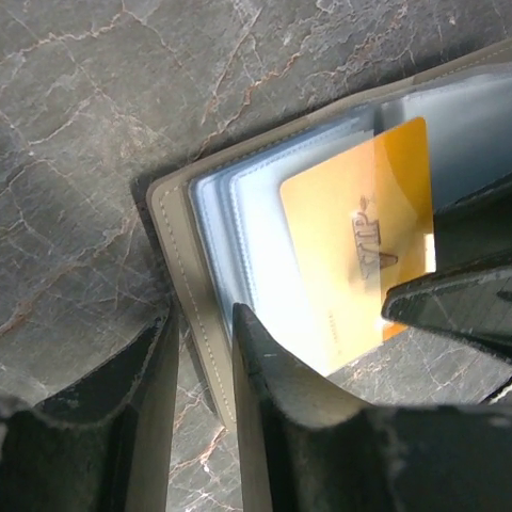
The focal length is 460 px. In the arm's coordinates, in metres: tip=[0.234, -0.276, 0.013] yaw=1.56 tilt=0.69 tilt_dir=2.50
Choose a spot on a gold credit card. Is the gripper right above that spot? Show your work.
Gold credit card: at (356, 202)
Spot straight below the gripper: (200, 312)
Offset right in the image ≈ 0.055 m
Offset up in the image ≈ 0.033 m
Image right, in the arm's axes = (cos(yaw), sin(yaw)) = (cos(1.56), sin(1.56)) = (0.011, 1.000)
Image up, in the arm's axes = (-sin(yaw), cos(yaw)) = (-1.000, 0.011)
Move = offset right × image right + offset up × image up = 0.055 × (0.011, 1.000) + 0.033 × (-1.000, 0.011) = (-0.032, 0.055) m
Target = tip + move = (0.234, -0.276) + (-0.032, 0.055) = (0.202, -0.221) m
Length of the move = √((-0.032)² + 0.055²) = 0.064 m
Lined up (within 0.02 m)? 0.064 ≥ 0.02, so no
